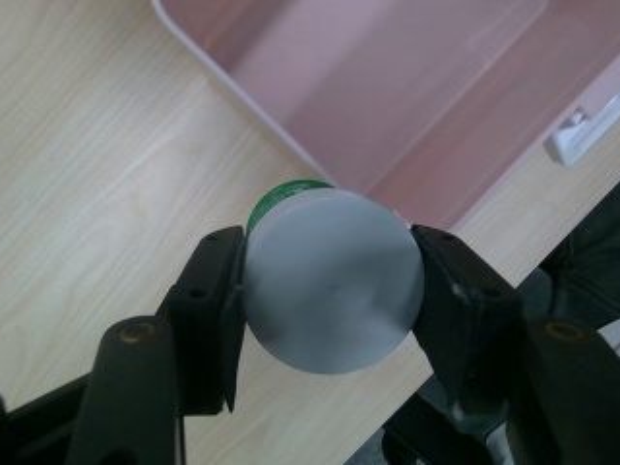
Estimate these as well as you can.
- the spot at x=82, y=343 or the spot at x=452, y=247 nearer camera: the spot at x=452, y=247
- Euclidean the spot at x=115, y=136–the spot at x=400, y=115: 191 mm
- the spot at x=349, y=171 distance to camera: 293 mm
